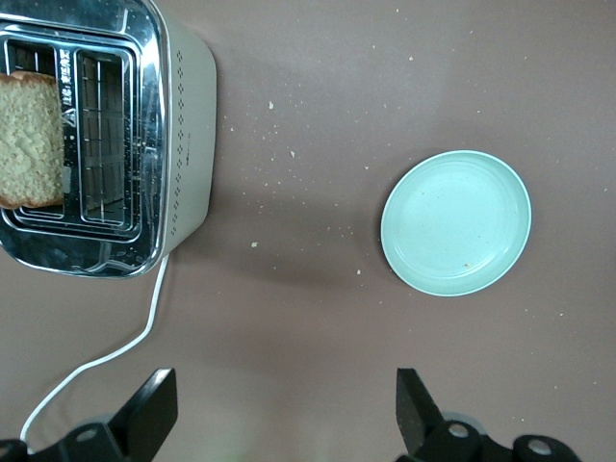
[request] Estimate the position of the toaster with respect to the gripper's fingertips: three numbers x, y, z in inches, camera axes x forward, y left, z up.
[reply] [4.9, 5.0, 7.3]
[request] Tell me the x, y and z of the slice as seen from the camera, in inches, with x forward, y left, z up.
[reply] [11.5, 8.7, 3.6]
